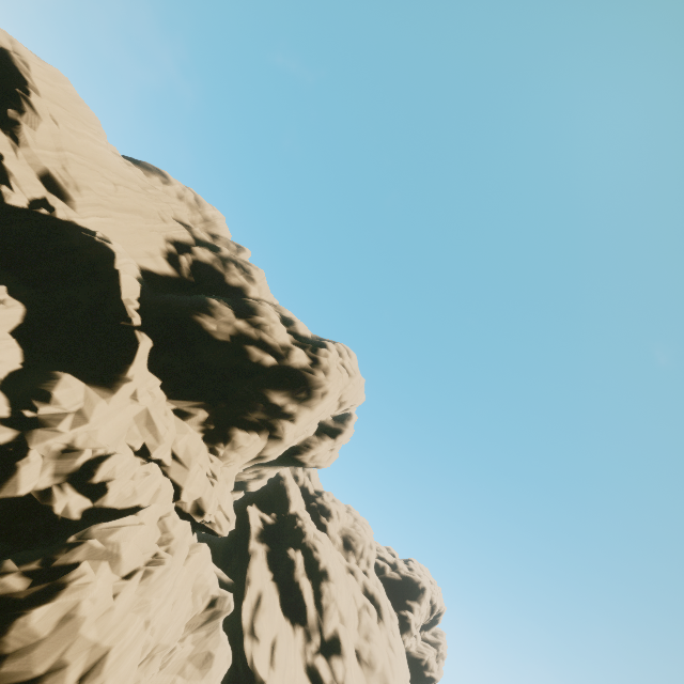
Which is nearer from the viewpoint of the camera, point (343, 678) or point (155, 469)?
point (155, 469)

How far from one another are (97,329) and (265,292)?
1676cm

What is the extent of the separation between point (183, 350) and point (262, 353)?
4917 mm

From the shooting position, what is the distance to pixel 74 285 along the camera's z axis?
18.9 m

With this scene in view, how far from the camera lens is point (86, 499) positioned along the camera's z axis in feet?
42.7

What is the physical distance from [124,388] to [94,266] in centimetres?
777

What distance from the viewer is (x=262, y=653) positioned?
24797 millimetres

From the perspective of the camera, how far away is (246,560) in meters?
33.4

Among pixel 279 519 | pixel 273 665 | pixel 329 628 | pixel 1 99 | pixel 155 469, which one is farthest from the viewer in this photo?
pixel 279 519

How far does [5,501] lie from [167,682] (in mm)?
13033

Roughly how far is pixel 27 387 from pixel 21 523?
5.11 metres

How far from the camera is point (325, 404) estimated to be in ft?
86.3

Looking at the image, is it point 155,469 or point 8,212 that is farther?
point 8,212

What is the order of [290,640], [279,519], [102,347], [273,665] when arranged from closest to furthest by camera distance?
[102,347], [273,665], [290,640], [279,519]

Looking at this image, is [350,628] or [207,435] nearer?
[207,435]

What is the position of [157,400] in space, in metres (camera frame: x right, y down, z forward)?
(-10.10, 3.19, 18.73)

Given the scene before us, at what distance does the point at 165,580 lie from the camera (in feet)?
44.2

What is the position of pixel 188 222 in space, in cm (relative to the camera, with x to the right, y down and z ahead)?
(-1484, -1153, 3309)

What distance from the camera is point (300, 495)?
47688mm

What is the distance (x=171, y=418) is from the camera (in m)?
19.0

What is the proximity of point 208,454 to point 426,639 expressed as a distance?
68.2 meters

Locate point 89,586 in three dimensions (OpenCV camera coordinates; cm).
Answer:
(-816, 789, 1105)

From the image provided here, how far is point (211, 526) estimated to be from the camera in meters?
18.3
